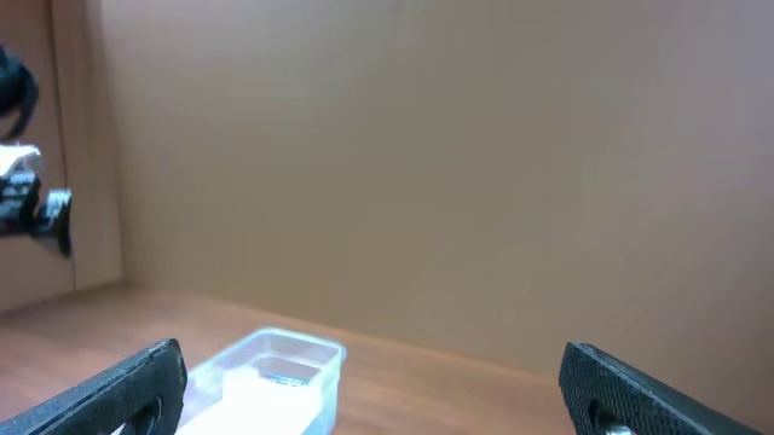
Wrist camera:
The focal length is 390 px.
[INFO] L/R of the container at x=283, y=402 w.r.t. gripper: left
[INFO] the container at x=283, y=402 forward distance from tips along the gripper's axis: 235 millimeters
